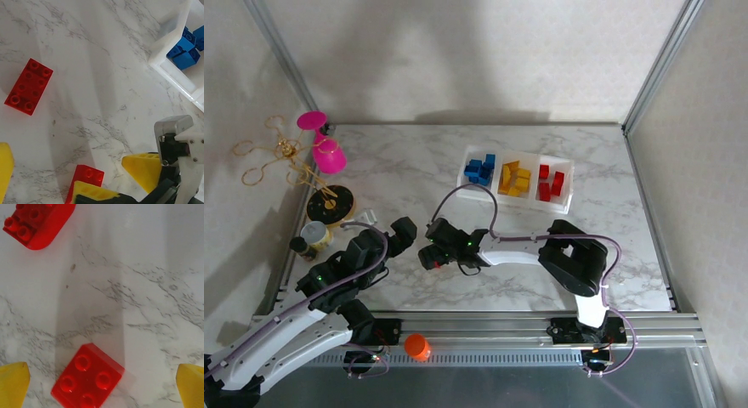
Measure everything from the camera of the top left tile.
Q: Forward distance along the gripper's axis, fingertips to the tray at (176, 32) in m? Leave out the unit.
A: 0.291
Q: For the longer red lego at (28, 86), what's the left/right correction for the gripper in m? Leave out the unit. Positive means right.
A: -0.104
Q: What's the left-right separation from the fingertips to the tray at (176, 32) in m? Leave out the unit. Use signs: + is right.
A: 0.096
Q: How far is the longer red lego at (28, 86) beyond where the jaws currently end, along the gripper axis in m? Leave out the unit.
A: 0.142
